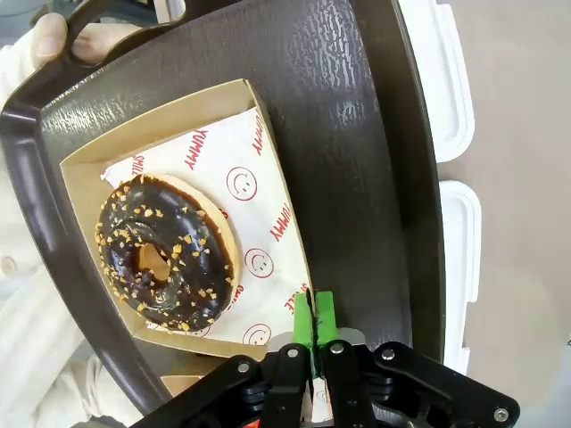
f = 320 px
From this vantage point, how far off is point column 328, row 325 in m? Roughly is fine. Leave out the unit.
0.12
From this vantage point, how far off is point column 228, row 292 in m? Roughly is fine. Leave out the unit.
0.15
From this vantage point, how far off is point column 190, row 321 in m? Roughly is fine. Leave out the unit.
0.16
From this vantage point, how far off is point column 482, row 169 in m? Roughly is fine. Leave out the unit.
0.36
